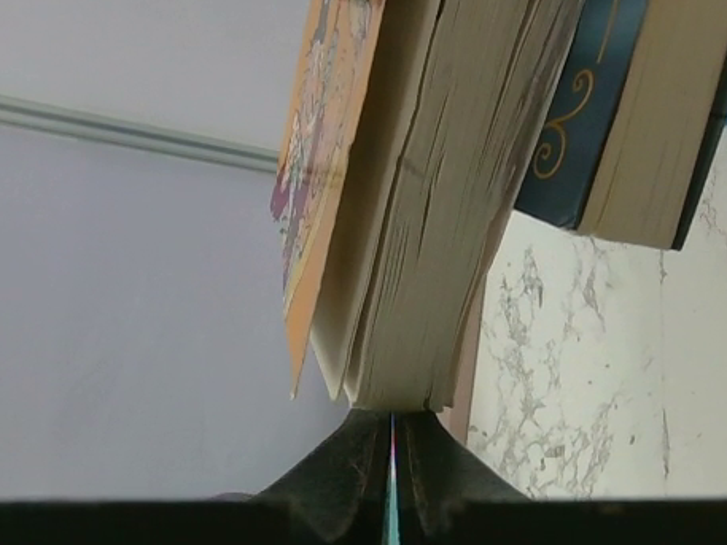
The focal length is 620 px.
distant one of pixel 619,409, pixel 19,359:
pixel 19,359
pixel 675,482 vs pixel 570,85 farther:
pixel 675,482
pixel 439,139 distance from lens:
0.094 m
